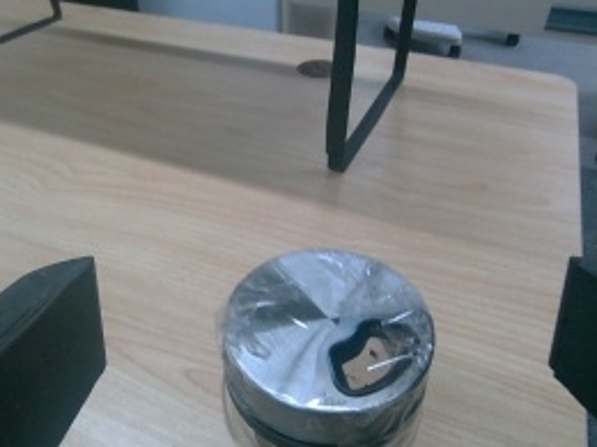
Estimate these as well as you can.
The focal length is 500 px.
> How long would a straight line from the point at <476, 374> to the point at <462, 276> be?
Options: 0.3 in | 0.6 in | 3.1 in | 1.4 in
3.1 in
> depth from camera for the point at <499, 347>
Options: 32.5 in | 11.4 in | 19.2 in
11.4 in
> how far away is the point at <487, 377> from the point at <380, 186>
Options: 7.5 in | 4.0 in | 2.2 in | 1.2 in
7.5 in
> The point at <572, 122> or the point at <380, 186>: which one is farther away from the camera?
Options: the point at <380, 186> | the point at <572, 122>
the point at <572, 122>
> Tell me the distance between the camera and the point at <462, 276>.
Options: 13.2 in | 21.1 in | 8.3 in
13.2 in
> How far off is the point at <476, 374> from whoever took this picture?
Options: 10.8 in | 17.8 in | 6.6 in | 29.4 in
10.8 in
